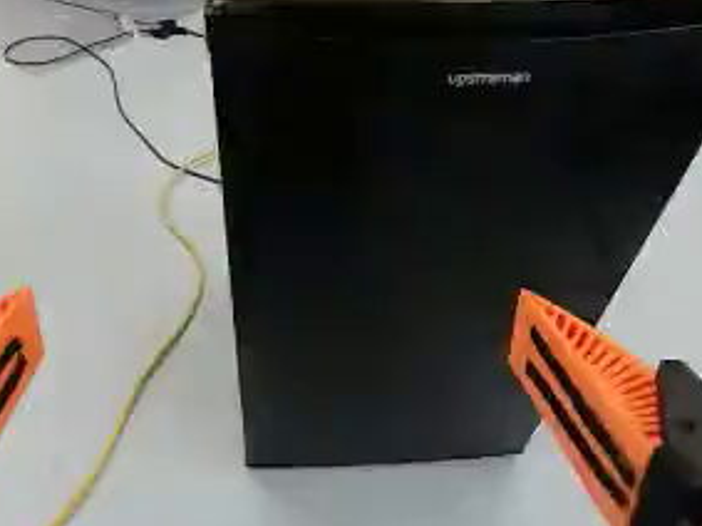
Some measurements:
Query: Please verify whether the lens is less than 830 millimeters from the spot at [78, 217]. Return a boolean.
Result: false
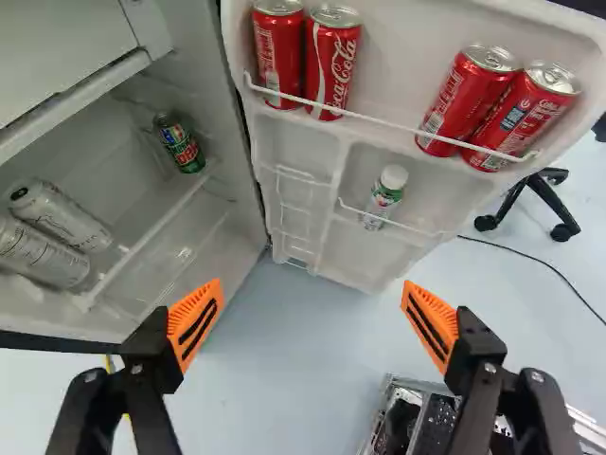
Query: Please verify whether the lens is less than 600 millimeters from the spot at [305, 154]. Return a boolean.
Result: true
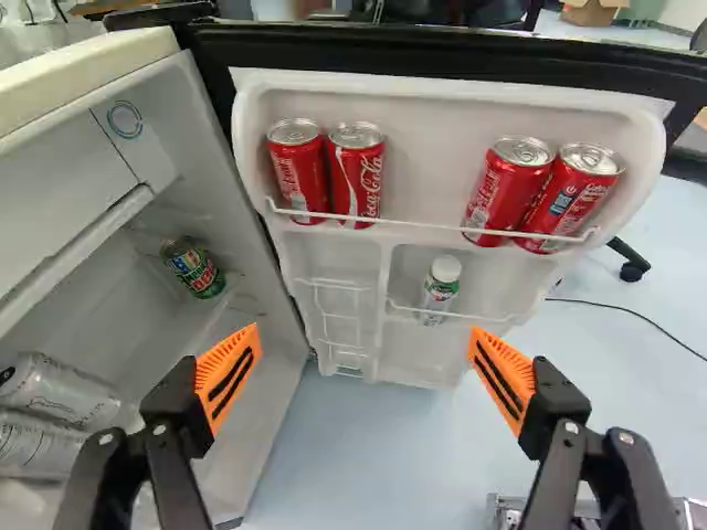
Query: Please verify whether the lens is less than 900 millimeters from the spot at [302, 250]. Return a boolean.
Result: true
